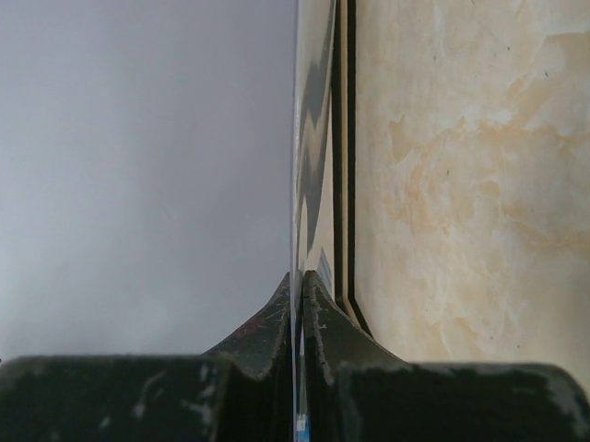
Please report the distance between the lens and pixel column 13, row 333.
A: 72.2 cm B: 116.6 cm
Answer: A
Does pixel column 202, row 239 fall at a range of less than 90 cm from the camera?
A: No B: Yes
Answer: B
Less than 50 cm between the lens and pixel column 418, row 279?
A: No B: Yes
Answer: B
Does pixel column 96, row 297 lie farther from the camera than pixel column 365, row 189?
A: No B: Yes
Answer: B
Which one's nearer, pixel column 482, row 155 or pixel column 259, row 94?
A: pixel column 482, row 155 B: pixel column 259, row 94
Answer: A
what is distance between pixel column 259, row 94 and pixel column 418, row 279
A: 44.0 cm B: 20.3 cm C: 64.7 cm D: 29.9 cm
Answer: A
